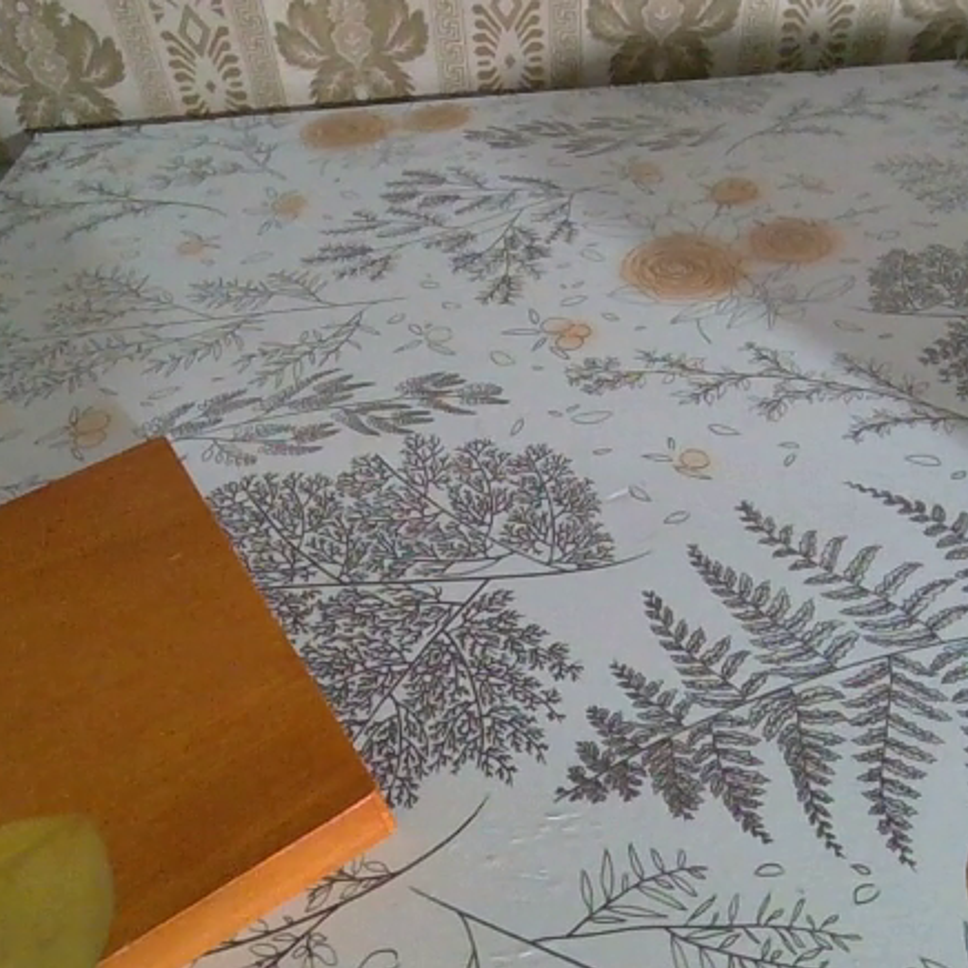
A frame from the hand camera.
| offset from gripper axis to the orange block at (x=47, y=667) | left: 10.0 cm, down: 3.0 cm |
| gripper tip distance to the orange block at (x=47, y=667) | 13.0 cm |
